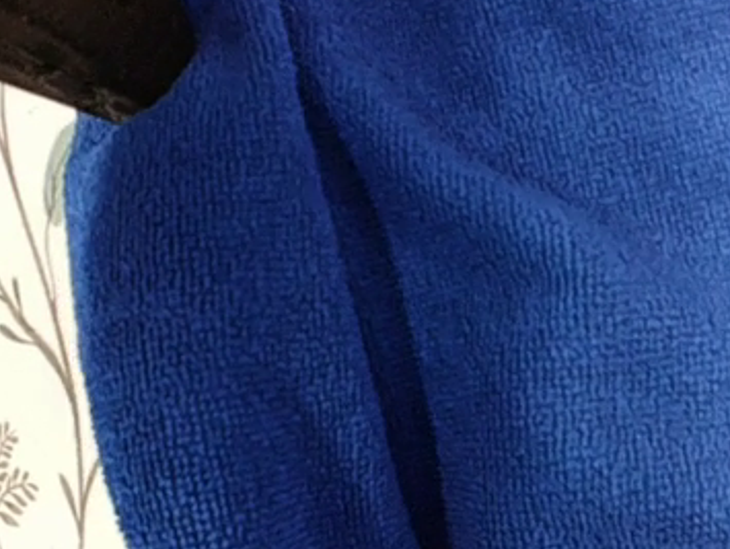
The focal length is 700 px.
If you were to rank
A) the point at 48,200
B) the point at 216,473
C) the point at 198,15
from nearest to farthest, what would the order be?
the point at 216,473
the point at 198,15
the point at 48,200

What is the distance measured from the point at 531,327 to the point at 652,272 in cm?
1.8

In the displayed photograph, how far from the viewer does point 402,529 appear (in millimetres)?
91

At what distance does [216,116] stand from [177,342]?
0.101 ft

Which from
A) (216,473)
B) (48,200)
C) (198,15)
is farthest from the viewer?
(48,200)

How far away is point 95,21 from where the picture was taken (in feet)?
0.280

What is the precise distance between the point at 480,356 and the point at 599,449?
0.065ft

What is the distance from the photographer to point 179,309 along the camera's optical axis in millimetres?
83

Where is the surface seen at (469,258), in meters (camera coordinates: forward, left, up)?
(0.093, -0.014, 0.002)

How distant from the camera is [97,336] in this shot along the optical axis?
0.084 meters

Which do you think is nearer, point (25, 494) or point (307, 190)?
point (307, 190)

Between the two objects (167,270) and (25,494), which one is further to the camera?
(25,494)

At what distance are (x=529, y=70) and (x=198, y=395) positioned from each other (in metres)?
0.063

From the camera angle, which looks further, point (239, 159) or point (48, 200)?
point (48, 200)

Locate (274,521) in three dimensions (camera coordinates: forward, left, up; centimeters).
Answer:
(8.1, 1.1, -3.0)

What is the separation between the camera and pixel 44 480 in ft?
0.455

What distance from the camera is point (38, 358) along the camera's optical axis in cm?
13.9

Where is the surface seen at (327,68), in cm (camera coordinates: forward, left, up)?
(10.1, 0.5, 3.1)

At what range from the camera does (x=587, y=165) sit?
3.63 inches

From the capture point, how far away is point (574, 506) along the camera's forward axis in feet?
0.271

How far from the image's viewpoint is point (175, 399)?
0.265 feet

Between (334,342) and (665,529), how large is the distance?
0.049m

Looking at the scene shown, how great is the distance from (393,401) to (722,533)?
0.159 feet
